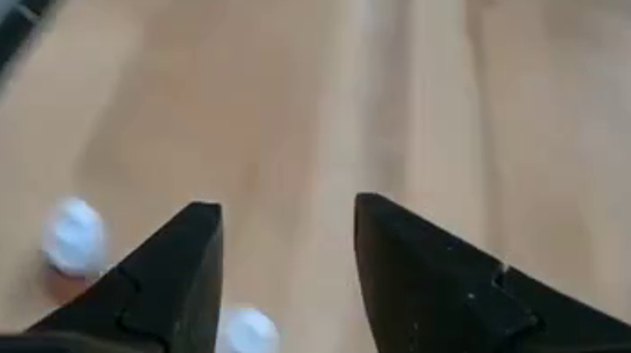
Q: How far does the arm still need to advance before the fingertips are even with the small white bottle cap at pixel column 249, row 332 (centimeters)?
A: Around 3.8 cm forward.
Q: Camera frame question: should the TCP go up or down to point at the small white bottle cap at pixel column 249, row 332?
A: Shift down, then it points at the small white bottle cap at pixel column 249, row 332.
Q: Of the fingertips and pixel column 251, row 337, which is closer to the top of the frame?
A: The fingertips are closer to the top edge than pixel column 251, row 337.
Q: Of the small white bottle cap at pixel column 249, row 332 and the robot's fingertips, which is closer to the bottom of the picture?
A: The small white bottle cap at pixel column 249, row 332 is closer to the bottom edge than the robot's fingertips.
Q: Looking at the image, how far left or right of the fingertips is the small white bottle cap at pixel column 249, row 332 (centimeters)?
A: Probably 0.6 cm left.
